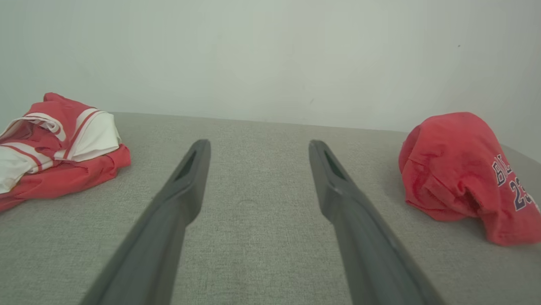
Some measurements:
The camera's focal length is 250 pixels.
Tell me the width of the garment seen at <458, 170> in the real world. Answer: 11.0 cm
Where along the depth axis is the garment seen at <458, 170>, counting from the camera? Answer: 25.7 cm
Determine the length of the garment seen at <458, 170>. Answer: 16.0 cm
